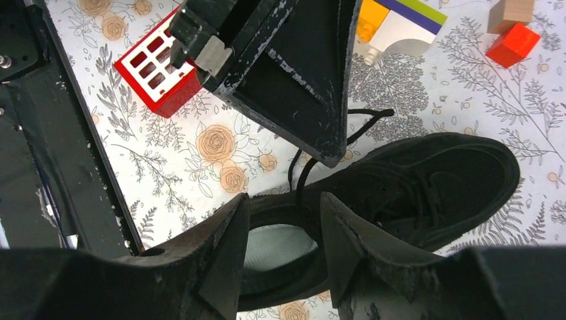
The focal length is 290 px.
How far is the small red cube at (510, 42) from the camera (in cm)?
25.6
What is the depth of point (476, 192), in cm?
21.5
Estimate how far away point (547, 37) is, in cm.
28.2
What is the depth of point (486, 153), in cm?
22.1
